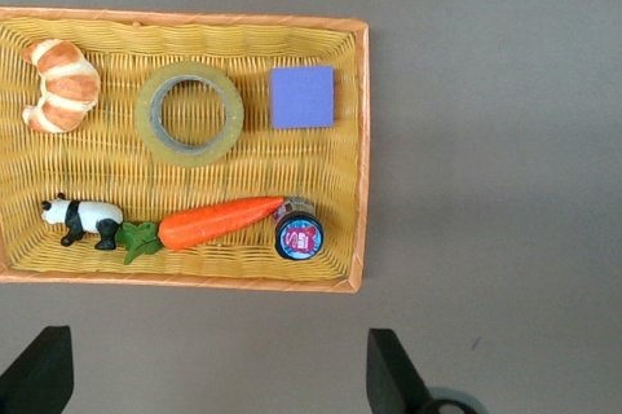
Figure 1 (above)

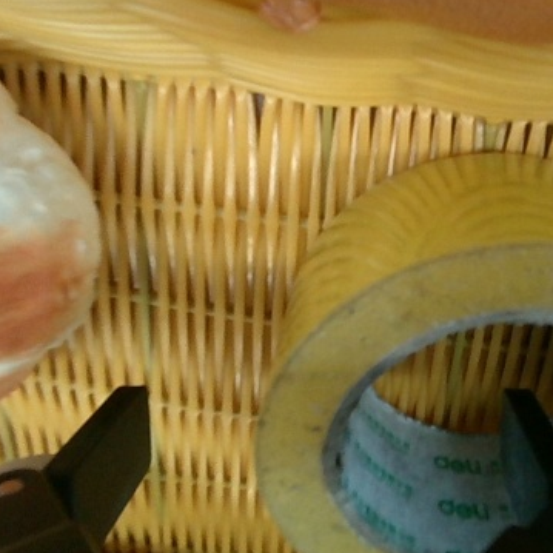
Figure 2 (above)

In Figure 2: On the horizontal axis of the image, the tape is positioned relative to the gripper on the right.
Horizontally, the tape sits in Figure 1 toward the left.
